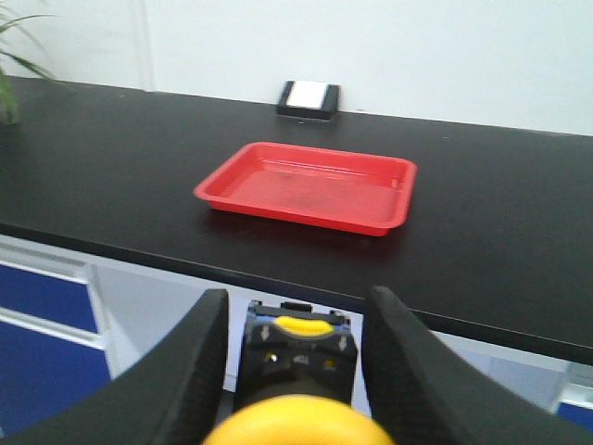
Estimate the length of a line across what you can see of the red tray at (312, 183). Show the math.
Physical span ≈ 33.8 cm
Endpoints: (217, 168), (409, 200)
Apparent span = √((409 - 217)² + (200 - 168)²) = 195 px
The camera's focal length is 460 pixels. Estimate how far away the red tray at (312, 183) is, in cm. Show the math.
Distance from the camera = focal length × physical span / apparent span = 460 × 33.8 / 195 = 79.7 cm
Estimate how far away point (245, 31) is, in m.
1.219
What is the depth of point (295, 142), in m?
1.031
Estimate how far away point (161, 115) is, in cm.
118.2
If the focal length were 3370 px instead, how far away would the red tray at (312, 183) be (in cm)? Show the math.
Distance from the camera = focal length × physical span / apparent span = 3370 × 33.8 / 195 = 584.1 cm
